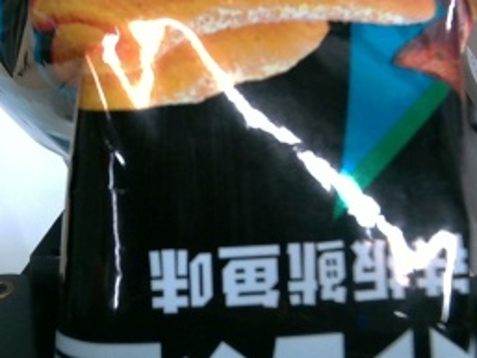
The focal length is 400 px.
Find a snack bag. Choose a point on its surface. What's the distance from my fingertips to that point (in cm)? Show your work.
Where the fingertips would meet: at (220, 218), depth ≈ 11.2 cm
Snack bag: at (264, 268), depth ≈ 5.9 cm
Ahead = object depth - fingertip depth = 5.9 - 11.2 = -5.3 cm
Right of the fingertips ≈ 0.2 cm
Down from the fingertips ≈ 0.4 cm
Distance = sqrt(ahead^2 + right^2 + down^2) = sqrt((-5.3)^2 + 0.2^2 + 0.4^2) = 5.3 cm
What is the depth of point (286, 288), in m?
0.060
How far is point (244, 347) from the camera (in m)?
0.060
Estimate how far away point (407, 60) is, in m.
0.059
